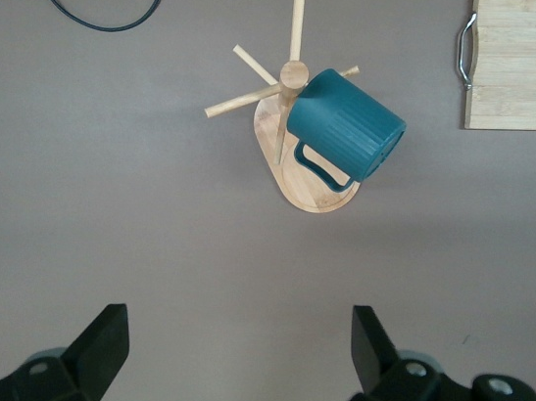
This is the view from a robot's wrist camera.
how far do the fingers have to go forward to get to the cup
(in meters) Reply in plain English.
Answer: The cup is 0.187 m ahead.
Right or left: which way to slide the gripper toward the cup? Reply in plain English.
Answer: From what I can see, right.
